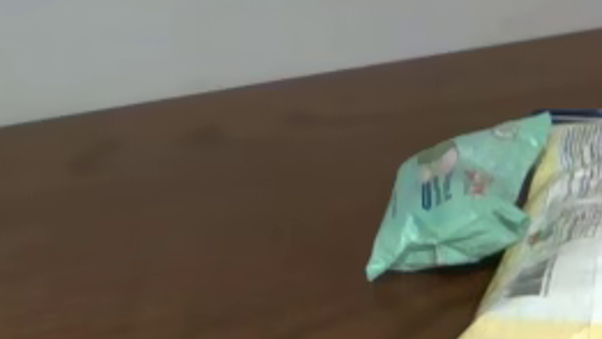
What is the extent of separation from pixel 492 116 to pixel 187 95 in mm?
235

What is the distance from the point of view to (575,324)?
12.23 inches

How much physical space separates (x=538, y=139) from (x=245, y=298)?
0.623ft

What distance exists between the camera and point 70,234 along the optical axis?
44.2 cm

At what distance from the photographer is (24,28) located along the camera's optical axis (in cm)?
55.5

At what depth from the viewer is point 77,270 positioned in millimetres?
411

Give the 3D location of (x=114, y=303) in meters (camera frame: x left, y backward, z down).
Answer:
(0.099, -0.384, 0.071)

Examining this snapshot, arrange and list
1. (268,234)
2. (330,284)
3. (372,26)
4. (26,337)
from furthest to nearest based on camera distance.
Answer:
(372,26) > (268,234) > (330,284) > (26,337)

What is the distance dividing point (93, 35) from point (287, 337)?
0.323m

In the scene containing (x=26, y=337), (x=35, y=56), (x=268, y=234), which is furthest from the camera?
(x=35, y=56)

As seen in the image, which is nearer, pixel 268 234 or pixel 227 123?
pixel 268 234

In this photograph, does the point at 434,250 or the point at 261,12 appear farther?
the point at 261,12

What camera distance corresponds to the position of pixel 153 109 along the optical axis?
0.602 meters

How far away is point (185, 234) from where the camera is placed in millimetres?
440

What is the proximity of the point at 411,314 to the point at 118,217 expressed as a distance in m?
0.190

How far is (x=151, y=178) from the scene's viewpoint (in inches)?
19.73

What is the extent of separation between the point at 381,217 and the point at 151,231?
0.136 m

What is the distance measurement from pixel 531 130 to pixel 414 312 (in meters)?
0.138

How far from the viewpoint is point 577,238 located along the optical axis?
0.345 meters

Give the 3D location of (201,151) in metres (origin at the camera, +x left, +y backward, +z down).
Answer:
(0.072, -0.533, -0.013)

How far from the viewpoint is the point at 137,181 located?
499mm

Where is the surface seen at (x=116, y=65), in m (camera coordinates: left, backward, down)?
(0.149, -0.591, -0.084)

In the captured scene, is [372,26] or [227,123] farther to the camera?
[372,26]
